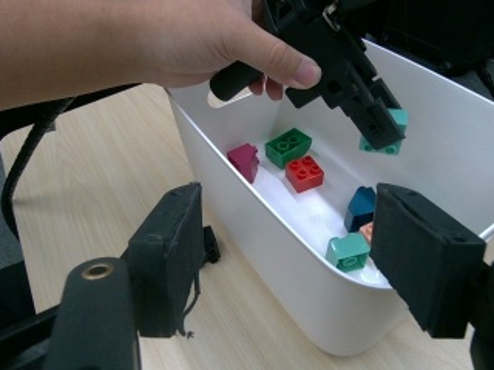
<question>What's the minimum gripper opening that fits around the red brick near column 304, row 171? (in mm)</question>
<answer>About 36 millimeters</answer>
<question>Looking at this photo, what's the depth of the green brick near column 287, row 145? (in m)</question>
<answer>About 0.391 meters</answer>
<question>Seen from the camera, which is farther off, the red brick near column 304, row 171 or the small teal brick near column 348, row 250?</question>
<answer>The red brick</answer>
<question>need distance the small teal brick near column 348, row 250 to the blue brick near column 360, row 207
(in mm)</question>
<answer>About 50 millimeters</answer>
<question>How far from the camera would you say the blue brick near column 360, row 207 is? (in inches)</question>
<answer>About 12.5 inches</answer>
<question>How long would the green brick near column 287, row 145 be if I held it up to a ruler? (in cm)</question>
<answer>About 5.5 centimeters</answer>
